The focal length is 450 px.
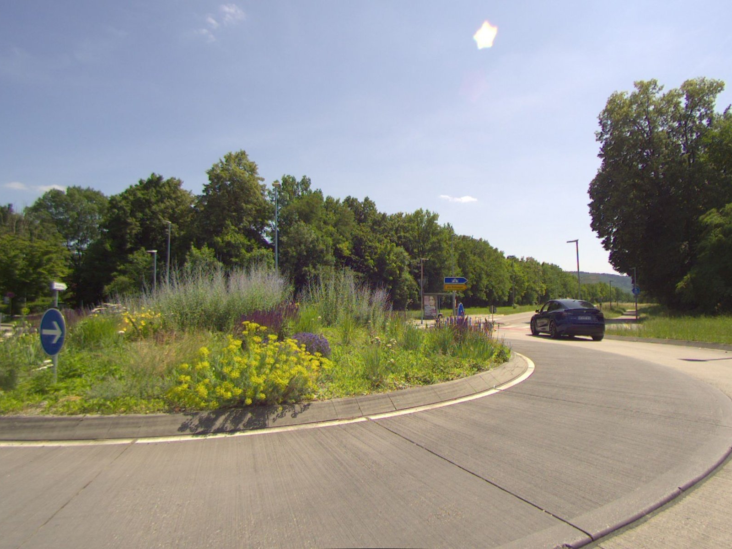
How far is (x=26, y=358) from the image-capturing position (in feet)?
23.1

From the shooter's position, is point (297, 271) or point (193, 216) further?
point (297, 271)

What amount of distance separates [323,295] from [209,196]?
146 ft

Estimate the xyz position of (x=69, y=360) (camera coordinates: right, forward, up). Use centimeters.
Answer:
(-422, 653, -118)

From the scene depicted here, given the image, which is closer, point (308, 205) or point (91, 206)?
point (308, 205)

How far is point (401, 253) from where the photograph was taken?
58.0 metres

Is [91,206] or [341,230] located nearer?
[341,230]

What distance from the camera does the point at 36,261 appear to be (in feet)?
163

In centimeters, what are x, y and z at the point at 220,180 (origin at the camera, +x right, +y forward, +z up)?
(-1655, 5177, 1026)

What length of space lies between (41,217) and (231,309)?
6291 cm

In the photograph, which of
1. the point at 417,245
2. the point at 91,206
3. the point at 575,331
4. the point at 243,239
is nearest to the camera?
the point at 575,331

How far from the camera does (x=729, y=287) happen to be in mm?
31242

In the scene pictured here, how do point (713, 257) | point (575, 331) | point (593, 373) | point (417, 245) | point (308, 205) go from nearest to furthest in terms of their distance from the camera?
point (593, 373) < point (575, 331) < point (713, 257) < point (308, 205) < point (417, 245)

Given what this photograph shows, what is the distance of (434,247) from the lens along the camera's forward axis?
67.6 m

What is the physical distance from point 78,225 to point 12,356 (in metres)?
64.0

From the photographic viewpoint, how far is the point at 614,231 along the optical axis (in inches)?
1669

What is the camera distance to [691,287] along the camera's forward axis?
113 ft

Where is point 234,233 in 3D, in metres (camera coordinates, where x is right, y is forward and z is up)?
(-14.18, 48.99, 4.26)

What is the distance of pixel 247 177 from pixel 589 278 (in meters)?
37.5

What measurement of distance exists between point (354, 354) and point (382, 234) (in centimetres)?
5623

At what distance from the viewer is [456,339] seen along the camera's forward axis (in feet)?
29.3

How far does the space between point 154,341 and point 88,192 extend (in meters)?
67.0

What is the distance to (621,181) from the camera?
4064cm
